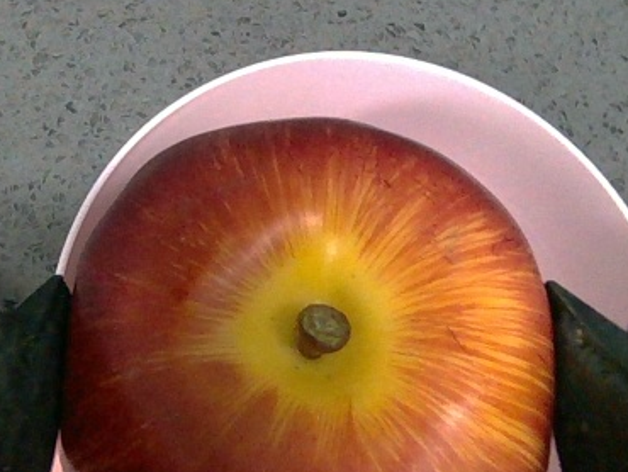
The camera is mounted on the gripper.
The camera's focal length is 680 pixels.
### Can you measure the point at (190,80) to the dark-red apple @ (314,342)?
13.2cm

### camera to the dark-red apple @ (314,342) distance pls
Close to 8.3cm.

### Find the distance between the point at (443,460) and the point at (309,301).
Approximately 2.4cm.

